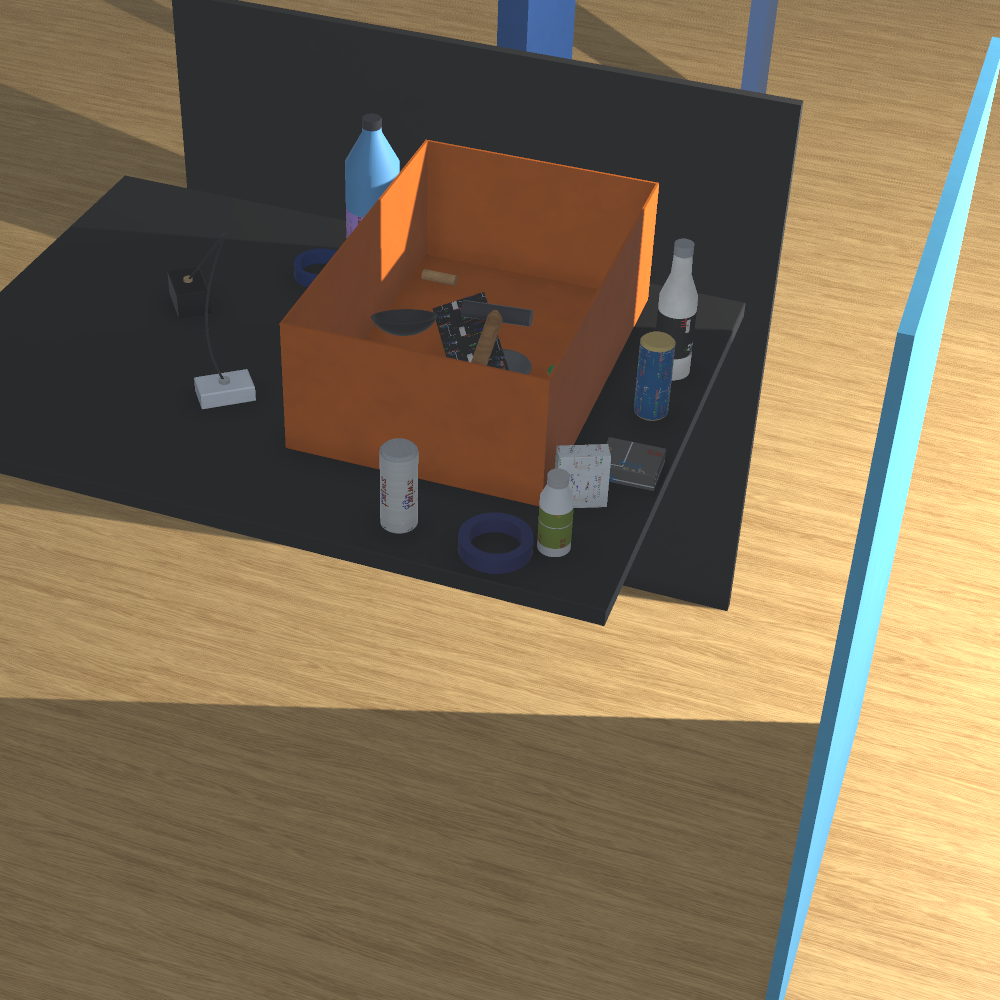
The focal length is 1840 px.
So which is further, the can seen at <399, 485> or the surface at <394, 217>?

the surface at <394, 217>

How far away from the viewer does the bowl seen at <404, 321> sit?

approximately 293cm

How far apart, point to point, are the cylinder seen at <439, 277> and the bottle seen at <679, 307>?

approximately 47cm

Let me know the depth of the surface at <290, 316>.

approximately 263cm

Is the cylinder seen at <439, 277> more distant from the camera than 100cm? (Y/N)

Y

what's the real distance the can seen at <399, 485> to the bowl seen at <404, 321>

approximately 48cm

